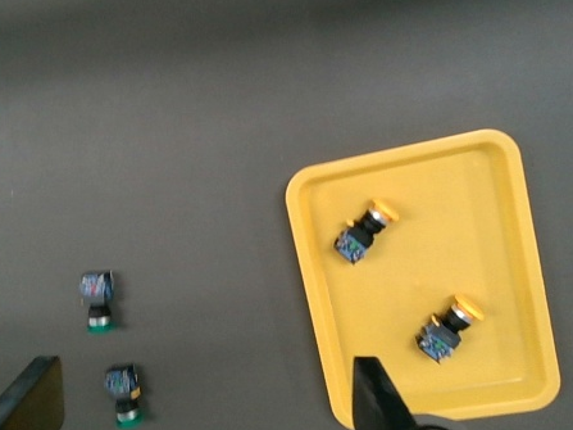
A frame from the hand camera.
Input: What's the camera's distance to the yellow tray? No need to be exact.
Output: 23 inches.
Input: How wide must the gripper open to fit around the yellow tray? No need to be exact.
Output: 11 inches.
